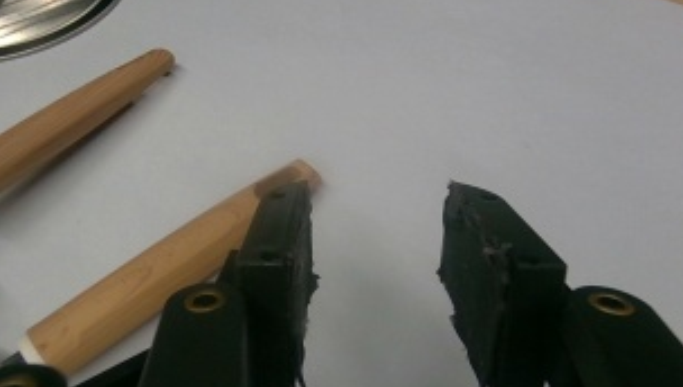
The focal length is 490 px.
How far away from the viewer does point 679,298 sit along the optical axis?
0.190 m

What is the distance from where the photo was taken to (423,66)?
268mm

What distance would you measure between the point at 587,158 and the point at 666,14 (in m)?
0.143

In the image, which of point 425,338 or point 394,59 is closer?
point 425,338

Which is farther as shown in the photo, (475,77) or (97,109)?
(475,77)

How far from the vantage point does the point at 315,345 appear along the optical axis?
174mm

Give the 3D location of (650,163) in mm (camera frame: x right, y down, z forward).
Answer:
(144, -14, 230)

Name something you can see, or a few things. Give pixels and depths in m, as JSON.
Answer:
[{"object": "wooden handle", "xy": [158, 271], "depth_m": 0.167}]

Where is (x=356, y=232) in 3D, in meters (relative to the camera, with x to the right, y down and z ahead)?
(0.006, 0.016, 0.203)

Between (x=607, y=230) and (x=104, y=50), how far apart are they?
10.57 inches

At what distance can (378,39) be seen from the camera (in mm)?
281

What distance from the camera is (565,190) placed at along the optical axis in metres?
0.219

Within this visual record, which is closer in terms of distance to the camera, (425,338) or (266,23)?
(425,338)

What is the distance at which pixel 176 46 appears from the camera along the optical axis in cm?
27.3

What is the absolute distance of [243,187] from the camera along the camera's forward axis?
8.47 inches

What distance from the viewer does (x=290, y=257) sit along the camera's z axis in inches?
2.99

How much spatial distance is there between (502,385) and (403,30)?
0.801 feet

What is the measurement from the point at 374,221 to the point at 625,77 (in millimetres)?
169
